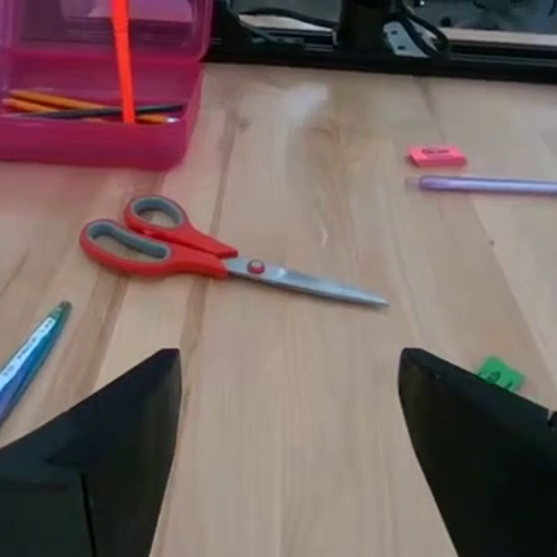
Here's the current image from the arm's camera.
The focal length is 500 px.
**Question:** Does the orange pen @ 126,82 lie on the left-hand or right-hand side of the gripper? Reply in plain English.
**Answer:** For alignment with the orange pen @ 126,82, the direction of travel is left.

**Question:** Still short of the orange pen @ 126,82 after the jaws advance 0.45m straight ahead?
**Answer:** no

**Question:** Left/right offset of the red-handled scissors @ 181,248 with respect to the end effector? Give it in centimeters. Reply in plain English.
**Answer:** Measured sideways from the fingers, the position of the red-handled scissors @ 181,248 is 4.7cm to the left.

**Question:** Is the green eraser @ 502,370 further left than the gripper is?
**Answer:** no

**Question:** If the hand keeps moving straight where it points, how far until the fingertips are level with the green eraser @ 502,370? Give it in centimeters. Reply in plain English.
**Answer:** Along the gripper's pointing direction, the green eraser @ 502,370 lies ahead of the fingertips by 12.7cm.

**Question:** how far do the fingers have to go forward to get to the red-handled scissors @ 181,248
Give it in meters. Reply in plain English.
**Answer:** Looking down the gripper's axis, the fingertips are behind the red-handled scissors @ 181,248 by 0.204m.

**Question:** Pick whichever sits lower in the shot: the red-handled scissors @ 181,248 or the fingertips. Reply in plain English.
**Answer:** In the shot, the fingertips appear lower than the red-handled scissors @ 181,248.

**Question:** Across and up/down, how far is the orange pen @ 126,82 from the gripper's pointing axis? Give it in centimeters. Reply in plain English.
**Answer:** To line the gripper up with the orange pen @ 126,82 in its own frame, it should move 9.7cm to the left and 6.4cm up.

